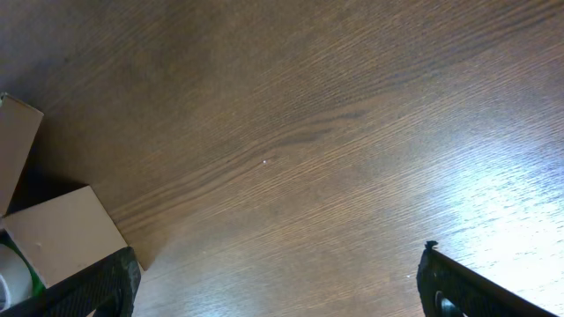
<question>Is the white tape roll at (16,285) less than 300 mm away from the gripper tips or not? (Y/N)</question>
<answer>N</answer>
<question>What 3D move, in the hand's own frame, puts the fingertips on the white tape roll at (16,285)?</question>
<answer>left: 305 mm, down: 200 mm, forward: 163 mm</answer>
